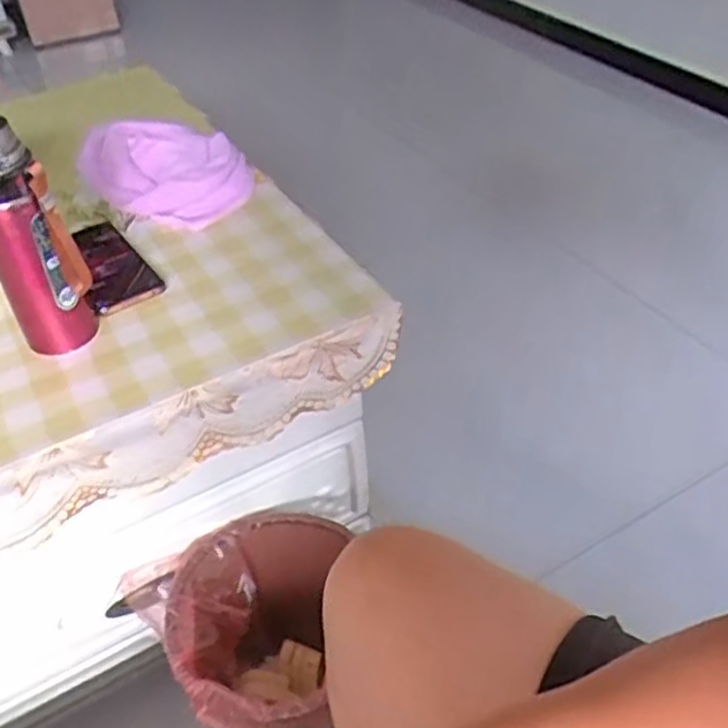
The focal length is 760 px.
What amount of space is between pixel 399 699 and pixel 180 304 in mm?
444

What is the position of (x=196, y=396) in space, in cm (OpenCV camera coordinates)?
(-15.4, 3.0, 69.7)

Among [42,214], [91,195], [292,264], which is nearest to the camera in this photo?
[42,214]

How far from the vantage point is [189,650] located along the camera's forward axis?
0.75m

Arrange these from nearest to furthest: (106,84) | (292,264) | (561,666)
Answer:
(561,666) → (292,264) → (106,84)

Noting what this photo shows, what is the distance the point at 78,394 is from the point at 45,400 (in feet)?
0.10

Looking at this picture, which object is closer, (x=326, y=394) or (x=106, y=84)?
(x=326, y=394)

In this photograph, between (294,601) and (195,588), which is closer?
(195,588)

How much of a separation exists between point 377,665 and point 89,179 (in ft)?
2.27

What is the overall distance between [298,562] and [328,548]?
0.126 ft

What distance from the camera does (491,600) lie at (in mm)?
549

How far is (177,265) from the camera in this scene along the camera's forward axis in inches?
32.30

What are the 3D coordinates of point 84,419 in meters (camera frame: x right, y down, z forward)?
(-0.244, 0.049, 0.663)

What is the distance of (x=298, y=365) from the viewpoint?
746mm

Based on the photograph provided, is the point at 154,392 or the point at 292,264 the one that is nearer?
the point at 154,392

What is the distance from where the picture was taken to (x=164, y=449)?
0.71 m

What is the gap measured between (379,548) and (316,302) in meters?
0.30

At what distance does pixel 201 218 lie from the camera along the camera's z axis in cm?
89.5

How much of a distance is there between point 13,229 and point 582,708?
58.7 centimetres

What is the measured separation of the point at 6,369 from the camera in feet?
2.37

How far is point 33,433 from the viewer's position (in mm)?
647

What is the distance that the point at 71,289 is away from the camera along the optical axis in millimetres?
699

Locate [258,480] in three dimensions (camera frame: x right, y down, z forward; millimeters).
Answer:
(-126, 139, 906)
